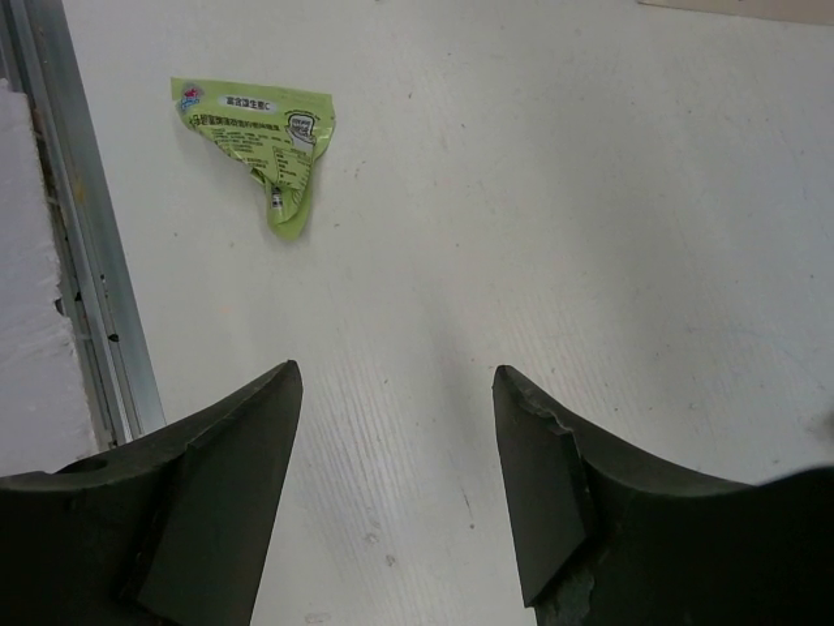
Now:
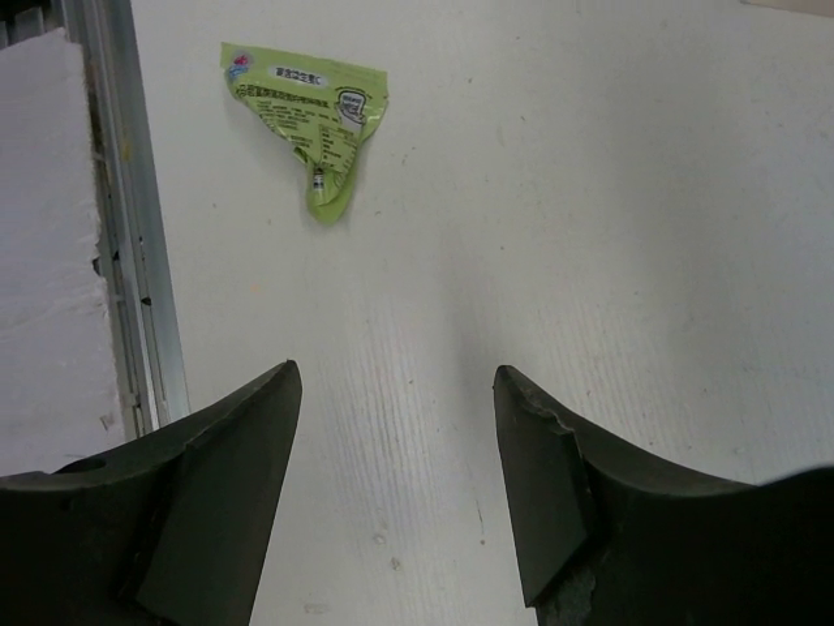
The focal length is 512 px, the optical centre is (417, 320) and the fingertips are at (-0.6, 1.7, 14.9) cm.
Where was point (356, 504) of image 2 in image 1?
[345, 506]
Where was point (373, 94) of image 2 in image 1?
[321, 115]
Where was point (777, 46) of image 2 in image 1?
[676, 43]
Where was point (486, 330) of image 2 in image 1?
[451, 324]
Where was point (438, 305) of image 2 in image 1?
[403, 306]
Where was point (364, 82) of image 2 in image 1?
[311, 105]
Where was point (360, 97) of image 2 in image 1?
[308, 119]
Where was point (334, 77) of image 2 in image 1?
[282, 102]
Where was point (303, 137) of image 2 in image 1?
[259, 159]
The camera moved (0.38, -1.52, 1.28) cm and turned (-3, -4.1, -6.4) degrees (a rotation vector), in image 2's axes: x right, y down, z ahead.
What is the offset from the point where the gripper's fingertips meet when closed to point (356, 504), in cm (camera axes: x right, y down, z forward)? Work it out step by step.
Match in image 1: (345, 506)
Lens distortion: small
Without the rotation = (345, 506) rotated by (3, 4.1, 6.4) degrees = (365, 468)
Shift in y = 468 − 504 = -36 px
Pixels from centre = 468 − 320 = 148 px
Depth = (focal length × move down − pixels from centre × move ahead) ÷ shift = (512 × (-1.52) − 148 × 1.28) ÷ (-36) = (-778.24 − 189.44) ÷ (-36) = -967.68 ÷ (-36) = 26.9 cm
Right of the camera = (x − centre x) × depth ÷ focal length = (356 − 417) × 26.9 ÷ 512 = -3.2 cm
Down from the camera = (y − centre y) × depth ÷ focal length = (504 − 320) × 26.9 ÷ 512 = 9.7 cm
From the fingertips = (right, down, depth) − fingertips = (-3.2, 9.7, 26.9) − (-0.6, 1.7, 14.9) = (-2.6, 8.0, 12.0) cm
If I closed now, would that point be between the fingertips? no
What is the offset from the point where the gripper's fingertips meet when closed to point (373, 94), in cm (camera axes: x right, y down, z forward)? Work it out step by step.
Match in image 1: (321, 115)
Lens distortion: small
Without the rotation = (321, 115) rotated by (3, 4.1, 6.4) degrees = (382, 78)
Shift in y = 78 − 94 = -16 px
Pixels from centre = 78 − 320 = -242 px
Depth = (focal length × move down − pixels from centre × move ahead) ÷ shift = (512 × (-1.52) − (-242) × 1.28) ÷ (-16) = (-778.24 − (-309.76)) ÷ (-16) = -468.48 ÷ (-16) = 29.3 cm
Right of the camera = (x − centre x) × depth ÷ focal length = (373 − 417) × 29.3 ÷ 512 = -2.5 cm
Down from the camera = (y − centre y) × depth ÷ focal length = (94 − 320) × 29.3 ÷ 512 = -12.9 cm
From the fingertips = (right, down, depth) − fingertips = (-2.5, -12.9, 29.3) − (-0.6, 1.7, 14.9) = (-1.9, -14.6, 14.4) cm
If I closed now, would that point be between the fingertips? no
